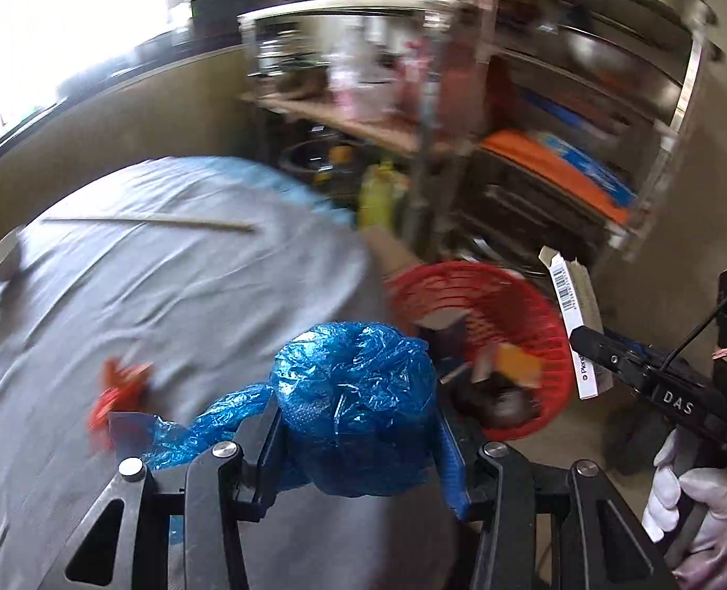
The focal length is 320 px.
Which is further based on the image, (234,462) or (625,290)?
(625,290)

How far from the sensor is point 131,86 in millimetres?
882

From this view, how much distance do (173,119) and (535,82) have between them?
4.612 feet

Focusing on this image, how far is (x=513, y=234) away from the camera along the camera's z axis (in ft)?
2.048

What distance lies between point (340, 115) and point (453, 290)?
525mm

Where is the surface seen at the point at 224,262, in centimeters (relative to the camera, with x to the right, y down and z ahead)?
(-15.1, -3.6, 32.9)

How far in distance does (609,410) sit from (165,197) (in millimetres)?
1320

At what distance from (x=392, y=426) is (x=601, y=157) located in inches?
27.24

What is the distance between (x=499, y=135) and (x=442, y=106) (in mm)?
135

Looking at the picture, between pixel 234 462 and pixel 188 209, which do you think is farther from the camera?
pixel 188 209

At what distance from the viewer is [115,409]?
0.189 m

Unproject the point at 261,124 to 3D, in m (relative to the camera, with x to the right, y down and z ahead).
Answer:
(-0.331, -0.565, 0.915)

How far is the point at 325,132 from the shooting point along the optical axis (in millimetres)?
961

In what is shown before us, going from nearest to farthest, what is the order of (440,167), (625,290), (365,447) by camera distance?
(365,447) < (440,167) < (625,290)

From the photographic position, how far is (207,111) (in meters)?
1.201

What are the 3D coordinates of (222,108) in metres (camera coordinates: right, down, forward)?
(-0.661, -0.894, 1.238)

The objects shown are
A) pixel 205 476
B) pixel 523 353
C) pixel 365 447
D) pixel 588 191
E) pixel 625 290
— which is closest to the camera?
pixel 205 476

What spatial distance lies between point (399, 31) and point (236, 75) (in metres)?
0.794

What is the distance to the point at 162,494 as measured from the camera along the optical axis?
2.28 inches

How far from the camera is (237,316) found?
0.284 meters

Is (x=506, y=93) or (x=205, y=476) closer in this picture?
(x=205, y=476)

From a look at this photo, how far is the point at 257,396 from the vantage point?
0.386ft

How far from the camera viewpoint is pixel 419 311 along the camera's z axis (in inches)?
17.04
